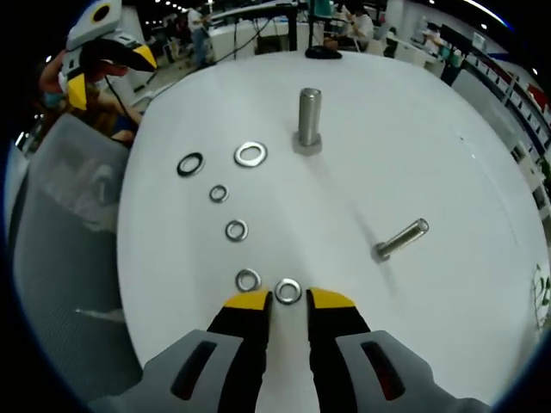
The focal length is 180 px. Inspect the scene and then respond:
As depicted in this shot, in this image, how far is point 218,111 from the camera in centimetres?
23.1

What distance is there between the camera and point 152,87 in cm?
233.2

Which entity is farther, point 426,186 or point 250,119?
point 250,119

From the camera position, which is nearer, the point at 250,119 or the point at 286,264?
the point at 286,264

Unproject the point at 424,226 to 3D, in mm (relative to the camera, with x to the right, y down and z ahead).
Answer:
(78, 9, 78)

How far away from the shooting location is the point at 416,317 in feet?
0.334

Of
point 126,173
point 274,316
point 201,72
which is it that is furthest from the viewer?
point 201,72

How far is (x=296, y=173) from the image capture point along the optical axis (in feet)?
0.556

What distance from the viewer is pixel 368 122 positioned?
209mm

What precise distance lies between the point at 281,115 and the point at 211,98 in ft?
0.478

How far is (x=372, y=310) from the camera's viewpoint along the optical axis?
4.36 inches

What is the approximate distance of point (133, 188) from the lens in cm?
17.4

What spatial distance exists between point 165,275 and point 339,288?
0.143 metres

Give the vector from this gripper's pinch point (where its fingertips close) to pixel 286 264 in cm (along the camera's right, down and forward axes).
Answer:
(-0.1, -2.2, 0.6)

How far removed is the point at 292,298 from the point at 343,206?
87 millimetres

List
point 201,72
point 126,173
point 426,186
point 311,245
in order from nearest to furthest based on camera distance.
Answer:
point 311,245 < point 426,186 < point 126,173 < point 201,72

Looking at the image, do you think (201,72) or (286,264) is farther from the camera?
(201,72)

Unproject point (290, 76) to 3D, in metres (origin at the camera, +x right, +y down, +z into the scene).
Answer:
(0.017, -0.262, 0.286)

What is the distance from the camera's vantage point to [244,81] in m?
0.282

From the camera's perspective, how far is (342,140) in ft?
0.624

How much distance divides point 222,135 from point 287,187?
0.367 ft

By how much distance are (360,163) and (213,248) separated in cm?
16.3

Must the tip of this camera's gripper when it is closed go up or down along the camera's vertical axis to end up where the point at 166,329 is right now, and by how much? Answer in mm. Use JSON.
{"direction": "down", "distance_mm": 38}

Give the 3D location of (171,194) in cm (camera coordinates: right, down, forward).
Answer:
(-11.4, -1.6, 16.5)

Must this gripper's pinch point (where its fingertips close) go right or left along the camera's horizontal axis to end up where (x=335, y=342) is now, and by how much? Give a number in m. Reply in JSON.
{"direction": "right", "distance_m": 0.018}

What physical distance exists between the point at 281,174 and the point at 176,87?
0.399 meters

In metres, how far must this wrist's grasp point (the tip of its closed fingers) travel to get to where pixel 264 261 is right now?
0.030
